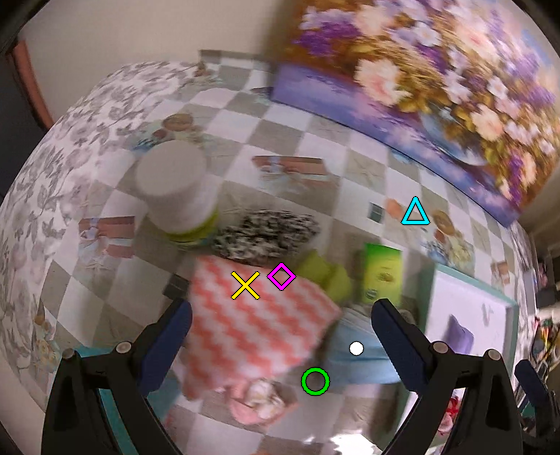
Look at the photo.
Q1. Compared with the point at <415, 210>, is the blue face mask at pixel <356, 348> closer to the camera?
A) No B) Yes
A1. B

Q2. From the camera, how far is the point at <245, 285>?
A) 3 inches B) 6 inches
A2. B

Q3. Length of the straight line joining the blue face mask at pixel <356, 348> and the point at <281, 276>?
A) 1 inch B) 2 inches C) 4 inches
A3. C

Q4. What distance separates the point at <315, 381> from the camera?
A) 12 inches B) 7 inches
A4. B

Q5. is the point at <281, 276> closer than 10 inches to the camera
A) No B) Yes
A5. B

